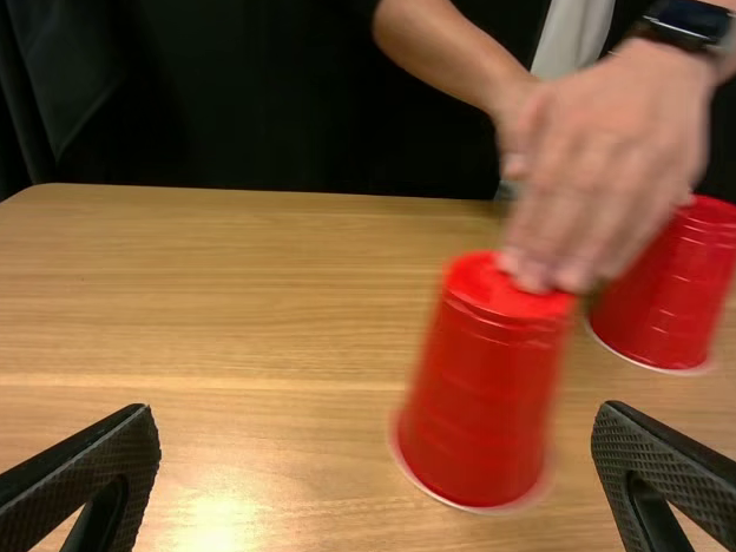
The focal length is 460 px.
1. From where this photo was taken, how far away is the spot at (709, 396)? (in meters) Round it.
About 0.32 m.
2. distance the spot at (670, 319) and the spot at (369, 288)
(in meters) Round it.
My estimate is 0.24 m.
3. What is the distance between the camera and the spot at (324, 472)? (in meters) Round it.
It's roughly 0.26 m from the lens.
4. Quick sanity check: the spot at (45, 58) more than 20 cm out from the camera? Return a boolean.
true
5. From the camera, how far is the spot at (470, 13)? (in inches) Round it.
About 22 in.
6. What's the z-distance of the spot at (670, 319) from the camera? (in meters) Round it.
0.33 m, roughly.
